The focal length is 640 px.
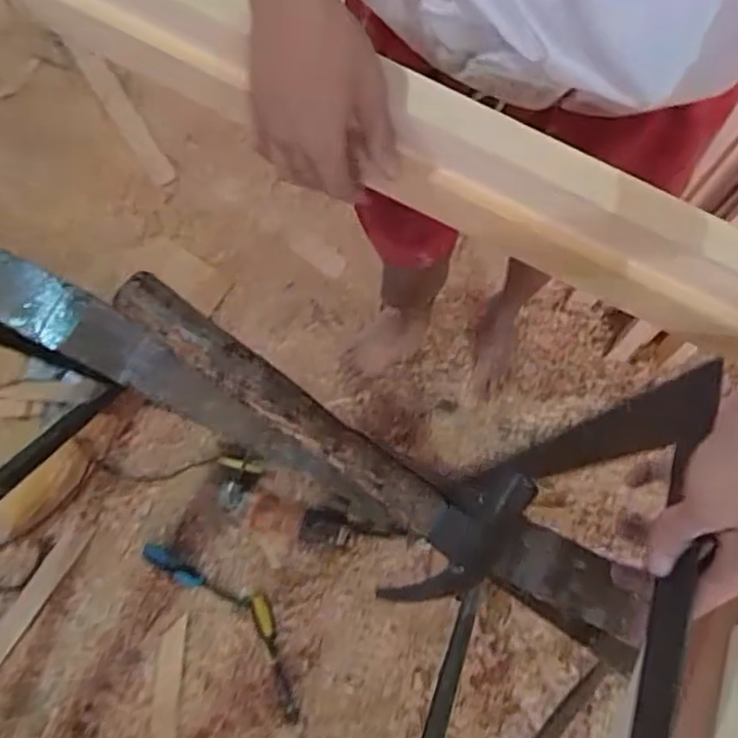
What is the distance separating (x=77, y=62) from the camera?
1.484 metres

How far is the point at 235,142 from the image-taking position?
145.1 cm

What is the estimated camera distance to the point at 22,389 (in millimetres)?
1384

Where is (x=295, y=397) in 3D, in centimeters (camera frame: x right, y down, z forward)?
(-5.1, 2.1, 46.8)

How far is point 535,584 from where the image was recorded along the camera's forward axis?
0.467 metres

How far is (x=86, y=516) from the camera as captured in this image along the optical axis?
1307 mm

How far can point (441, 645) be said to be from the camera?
1219mm

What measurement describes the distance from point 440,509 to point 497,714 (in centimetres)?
93.0

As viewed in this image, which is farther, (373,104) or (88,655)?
(88,655)

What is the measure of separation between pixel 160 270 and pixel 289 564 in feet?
2.143

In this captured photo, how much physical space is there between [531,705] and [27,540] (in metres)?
1.009

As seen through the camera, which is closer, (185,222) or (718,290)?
(718,290)

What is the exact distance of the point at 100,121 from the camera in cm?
145.4

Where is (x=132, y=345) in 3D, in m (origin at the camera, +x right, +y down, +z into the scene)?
(-0.178, -0.018, 0.504)

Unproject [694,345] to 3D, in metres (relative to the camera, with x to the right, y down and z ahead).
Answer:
(0.677, -0.049, 1.286)

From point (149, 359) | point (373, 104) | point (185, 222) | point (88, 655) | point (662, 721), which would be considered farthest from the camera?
point (185, 222)

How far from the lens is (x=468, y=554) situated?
17.66 inches

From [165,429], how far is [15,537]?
33.7 cm

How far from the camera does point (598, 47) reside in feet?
1.197

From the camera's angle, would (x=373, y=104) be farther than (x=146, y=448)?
No

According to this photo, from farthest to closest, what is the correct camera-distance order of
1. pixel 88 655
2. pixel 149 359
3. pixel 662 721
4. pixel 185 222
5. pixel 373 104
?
pixel 185 222 → pixel 88 655 → pixel 149 359 → pixel 373 104 → pixel 662 721

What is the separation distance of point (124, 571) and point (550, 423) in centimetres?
88.5

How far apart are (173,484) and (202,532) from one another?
0.368 feet
